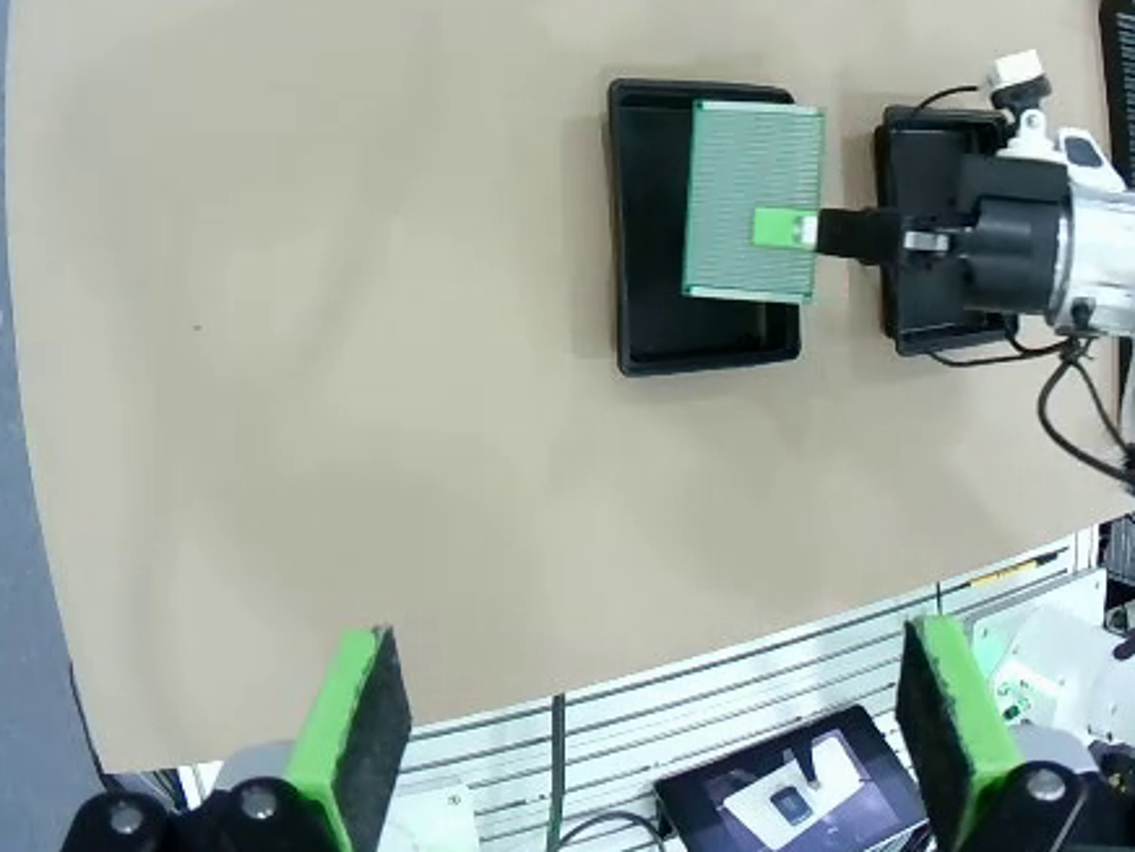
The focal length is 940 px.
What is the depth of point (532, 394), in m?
0.593
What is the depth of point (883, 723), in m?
0.940
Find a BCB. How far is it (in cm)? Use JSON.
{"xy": [751, 199], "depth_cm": 55.2}
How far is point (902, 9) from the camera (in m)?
0.704
